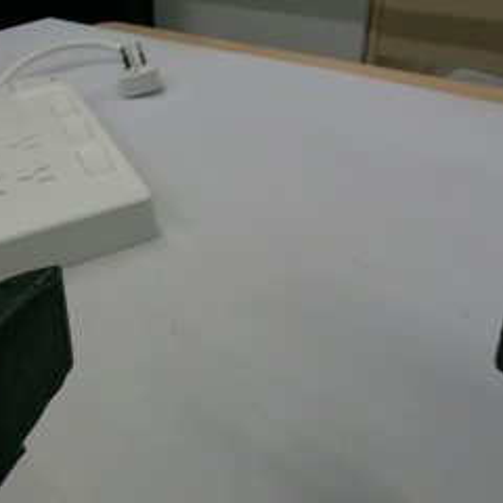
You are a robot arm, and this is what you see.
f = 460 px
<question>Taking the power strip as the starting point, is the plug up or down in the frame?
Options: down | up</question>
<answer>up</answer>
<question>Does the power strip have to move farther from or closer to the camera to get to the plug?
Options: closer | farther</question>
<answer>farther</answer>
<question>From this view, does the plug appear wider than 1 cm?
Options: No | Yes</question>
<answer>Yes</answer>
